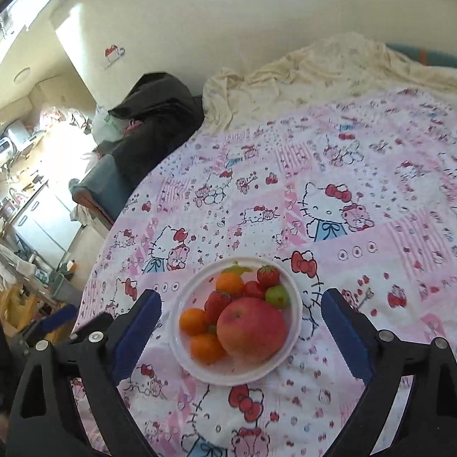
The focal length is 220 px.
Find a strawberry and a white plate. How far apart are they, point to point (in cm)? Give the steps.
Strawberry: pixel (268, 275), depth ≈ 29.0 cm
White plate: pixel (226, 373), depth ≈ 24.0 cm
Difference in the image plane ≈ 13.6 cm
Depth difference = 29.0 - 24.0 = 5.0 cm
Distance = sqrt(difference in the image plane^2 + depth difference^2) = sqrt(13.6^2 + 5.0^2) = 14.5 cm
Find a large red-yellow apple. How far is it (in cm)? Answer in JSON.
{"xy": [252, 331], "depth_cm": 21.7}
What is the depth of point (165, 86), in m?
1.001
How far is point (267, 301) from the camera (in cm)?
27.4
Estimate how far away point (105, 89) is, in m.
1.193
